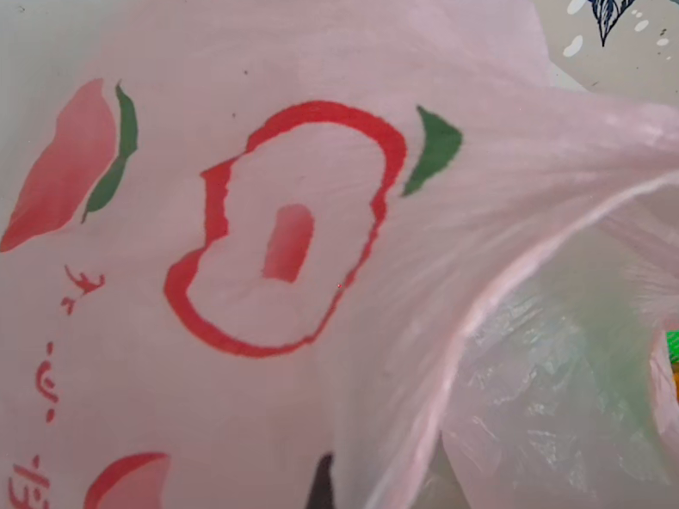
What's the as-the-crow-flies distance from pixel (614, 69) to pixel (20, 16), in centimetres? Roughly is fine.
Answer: I'd say 65 cm.
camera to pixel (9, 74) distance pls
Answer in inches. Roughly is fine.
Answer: It's roughly 10 in from the lens.
